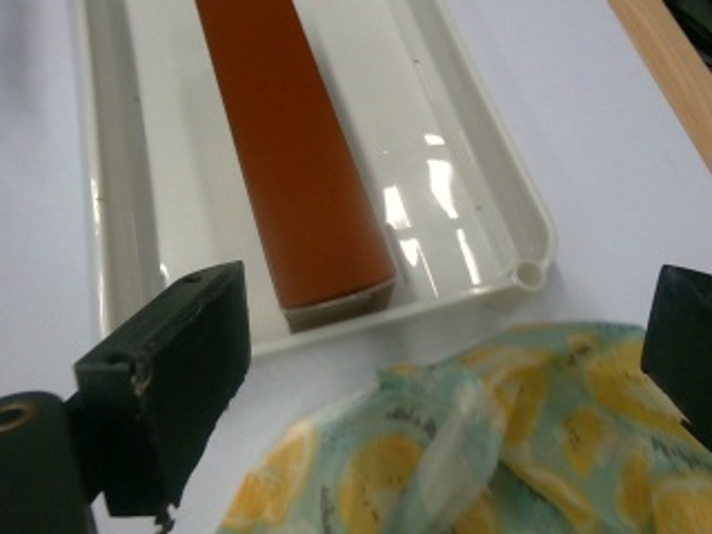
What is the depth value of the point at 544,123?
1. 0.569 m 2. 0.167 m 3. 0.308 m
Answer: 3. 0.308 m
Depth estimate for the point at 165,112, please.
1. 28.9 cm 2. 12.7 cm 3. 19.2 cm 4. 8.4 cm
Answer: 1. 28.9 cm
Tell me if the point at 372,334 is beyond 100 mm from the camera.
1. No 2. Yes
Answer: 2. Yes
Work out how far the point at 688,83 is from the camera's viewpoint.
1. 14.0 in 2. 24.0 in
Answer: 1. 14.0 in
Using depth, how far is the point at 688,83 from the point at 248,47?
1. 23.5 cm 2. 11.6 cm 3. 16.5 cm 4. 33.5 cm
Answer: 4. 33.5 cm
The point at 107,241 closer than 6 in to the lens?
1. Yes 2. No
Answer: 2. No
